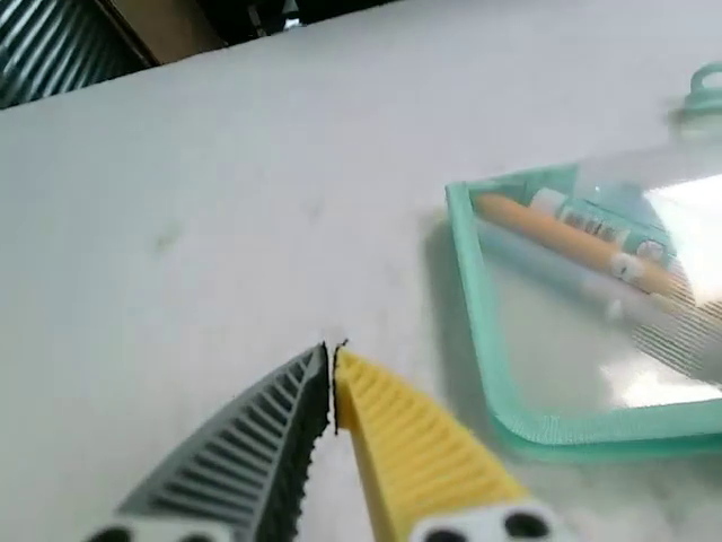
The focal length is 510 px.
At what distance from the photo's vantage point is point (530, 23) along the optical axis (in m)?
0.348

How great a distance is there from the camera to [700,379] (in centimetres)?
17.9

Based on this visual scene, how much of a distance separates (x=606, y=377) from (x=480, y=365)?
4.5 cm

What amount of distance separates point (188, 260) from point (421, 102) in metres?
0.171

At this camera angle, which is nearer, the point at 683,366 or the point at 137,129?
the point at 683,366

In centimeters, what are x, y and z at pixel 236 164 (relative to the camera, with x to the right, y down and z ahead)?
(-8.0, -6.8, 32.1)

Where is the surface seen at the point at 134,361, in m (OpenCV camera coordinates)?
(-0.107, 0.042, 0.240)

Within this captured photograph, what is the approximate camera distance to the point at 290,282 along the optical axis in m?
0.250

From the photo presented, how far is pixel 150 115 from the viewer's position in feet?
1.249

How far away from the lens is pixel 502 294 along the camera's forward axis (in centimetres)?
21.9

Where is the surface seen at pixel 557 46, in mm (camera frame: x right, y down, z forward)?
(124, -143, 325)

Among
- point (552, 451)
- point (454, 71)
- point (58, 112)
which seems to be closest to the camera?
point (552, 451)

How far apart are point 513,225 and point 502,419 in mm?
96

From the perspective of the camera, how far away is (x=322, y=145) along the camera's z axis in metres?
0.315

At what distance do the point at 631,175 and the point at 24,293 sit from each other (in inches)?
12.88

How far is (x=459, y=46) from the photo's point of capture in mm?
349

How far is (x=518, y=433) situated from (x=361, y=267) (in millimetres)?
106

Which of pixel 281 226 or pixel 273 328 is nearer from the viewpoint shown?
pixel 273 328

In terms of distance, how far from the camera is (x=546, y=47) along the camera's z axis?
0.327 m

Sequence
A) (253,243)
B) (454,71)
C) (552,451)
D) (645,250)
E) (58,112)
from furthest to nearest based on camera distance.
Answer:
(58,112), (454,71), (253,243), (645,250), (552,451)

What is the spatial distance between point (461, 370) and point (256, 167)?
18.6 cm

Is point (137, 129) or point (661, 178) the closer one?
point (661, 178)

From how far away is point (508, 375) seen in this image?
189 millimetres
